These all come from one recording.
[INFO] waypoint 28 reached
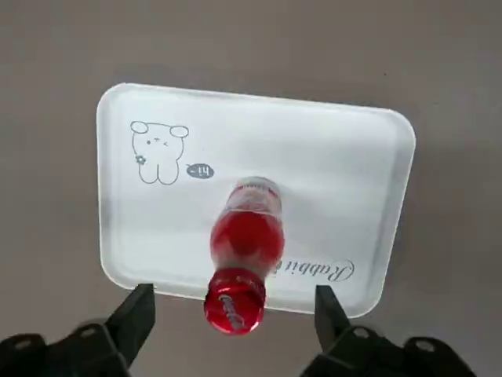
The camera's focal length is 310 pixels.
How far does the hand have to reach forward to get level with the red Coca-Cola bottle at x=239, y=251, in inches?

0.5 inches

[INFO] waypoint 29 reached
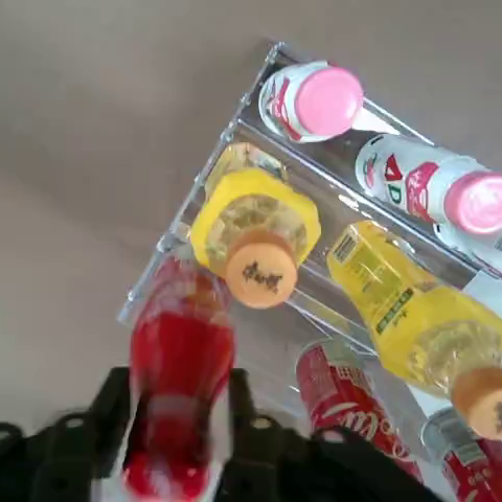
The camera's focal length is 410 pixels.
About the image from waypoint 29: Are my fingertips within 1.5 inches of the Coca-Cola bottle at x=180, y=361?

Yes

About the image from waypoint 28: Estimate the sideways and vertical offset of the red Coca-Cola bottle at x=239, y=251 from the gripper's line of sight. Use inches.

0.0 inches right; 0.7 inches up

